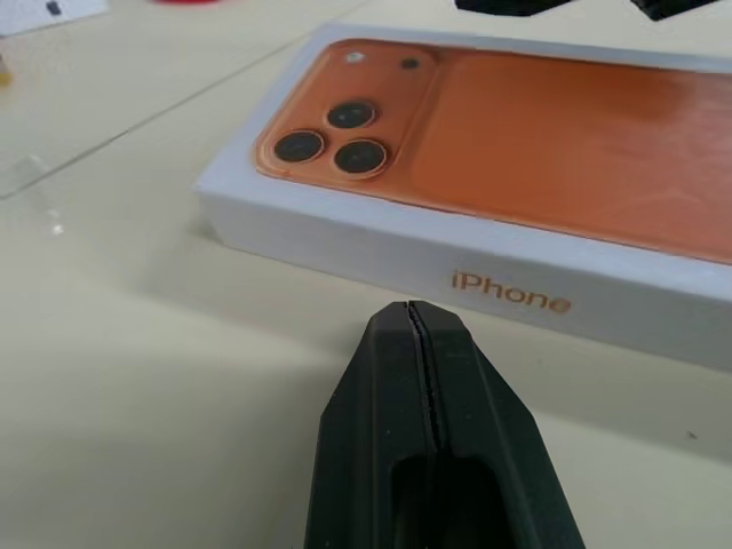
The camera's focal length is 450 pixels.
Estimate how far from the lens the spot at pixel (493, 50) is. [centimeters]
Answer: about 14.1cm
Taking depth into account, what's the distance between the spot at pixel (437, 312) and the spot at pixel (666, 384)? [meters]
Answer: about 0.059m
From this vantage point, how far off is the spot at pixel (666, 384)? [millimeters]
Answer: about 101mm
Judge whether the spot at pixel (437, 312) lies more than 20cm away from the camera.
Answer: no
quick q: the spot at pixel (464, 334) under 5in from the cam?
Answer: yes
